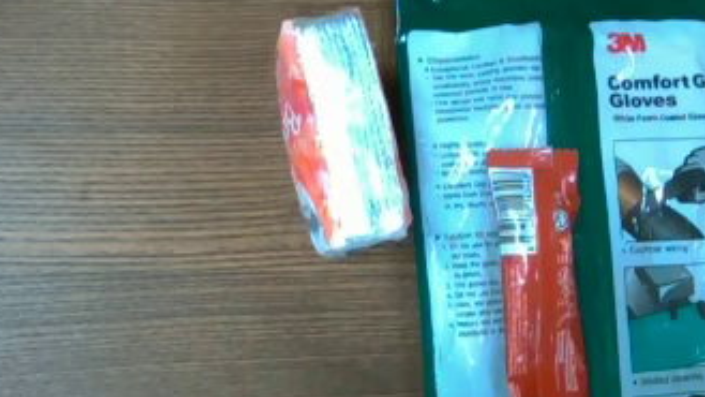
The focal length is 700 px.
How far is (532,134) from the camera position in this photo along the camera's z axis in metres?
0.262

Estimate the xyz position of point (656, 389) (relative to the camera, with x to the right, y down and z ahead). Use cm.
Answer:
(11.1, 7.0, 26.1)

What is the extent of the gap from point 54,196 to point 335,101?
4.42 inches

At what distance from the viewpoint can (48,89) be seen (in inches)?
9.81

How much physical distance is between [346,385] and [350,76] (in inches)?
4.56

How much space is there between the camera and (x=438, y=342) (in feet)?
0.830

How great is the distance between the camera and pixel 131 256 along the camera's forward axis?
0.250m

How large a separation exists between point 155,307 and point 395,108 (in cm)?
11.7

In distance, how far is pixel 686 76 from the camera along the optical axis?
0.273 metres

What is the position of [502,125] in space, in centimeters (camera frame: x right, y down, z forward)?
(5.5, -2.7, 26.1)

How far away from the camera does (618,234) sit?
10.31 inches

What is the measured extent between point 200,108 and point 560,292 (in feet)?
0.485

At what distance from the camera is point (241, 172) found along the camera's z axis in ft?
0.850

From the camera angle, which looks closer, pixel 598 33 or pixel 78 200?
pixel 78 200

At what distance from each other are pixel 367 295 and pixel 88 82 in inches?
5.14

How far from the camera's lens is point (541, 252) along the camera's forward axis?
0.254m

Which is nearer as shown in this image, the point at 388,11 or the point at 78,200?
the point at 78,200

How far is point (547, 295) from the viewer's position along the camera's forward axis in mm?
252

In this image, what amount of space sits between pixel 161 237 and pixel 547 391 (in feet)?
0.489

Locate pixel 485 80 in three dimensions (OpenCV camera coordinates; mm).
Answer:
(49, -44, 264)
